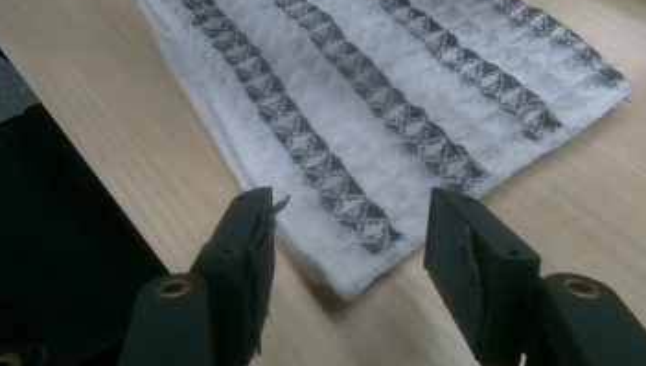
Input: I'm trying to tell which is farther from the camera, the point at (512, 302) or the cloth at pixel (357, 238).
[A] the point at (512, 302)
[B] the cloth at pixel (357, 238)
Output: B
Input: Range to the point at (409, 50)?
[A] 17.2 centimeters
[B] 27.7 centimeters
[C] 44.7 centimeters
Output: A
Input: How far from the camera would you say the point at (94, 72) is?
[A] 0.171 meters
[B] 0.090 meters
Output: A
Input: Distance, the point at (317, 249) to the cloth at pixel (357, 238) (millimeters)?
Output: 14 millimeters
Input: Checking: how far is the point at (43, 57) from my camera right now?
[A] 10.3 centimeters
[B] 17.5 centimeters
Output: B
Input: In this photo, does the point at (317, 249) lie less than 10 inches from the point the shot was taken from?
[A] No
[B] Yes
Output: B
